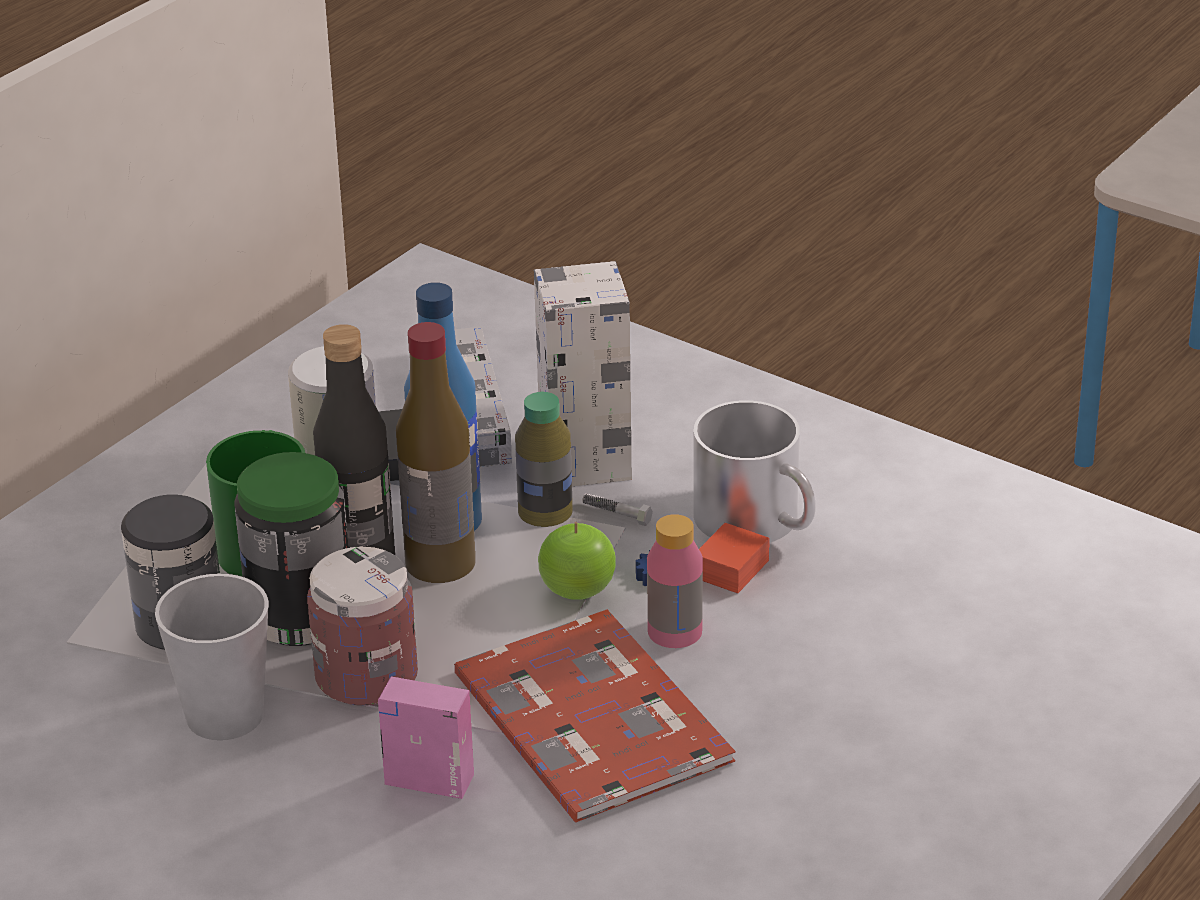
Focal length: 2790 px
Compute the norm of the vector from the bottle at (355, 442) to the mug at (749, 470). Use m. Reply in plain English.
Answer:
Straight line: 0.33 m.
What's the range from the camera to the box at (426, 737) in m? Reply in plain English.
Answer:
The box at (426, 737) sits about 2.11 m away.
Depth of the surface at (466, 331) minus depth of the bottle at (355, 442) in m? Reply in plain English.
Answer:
The surface at (466, 331) is farther by 0.34 m.
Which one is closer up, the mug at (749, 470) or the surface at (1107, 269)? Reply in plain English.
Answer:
The mug at (749, 470) sits closer.
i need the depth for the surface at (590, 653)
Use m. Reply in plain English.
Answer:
2.26 m from the camera.
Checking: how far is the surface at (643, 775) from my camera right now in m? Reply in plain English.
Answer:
Somewhere near 2.13 m.
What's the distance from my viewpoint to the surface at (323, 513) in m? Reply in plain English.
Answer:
2.22 m, roughly.
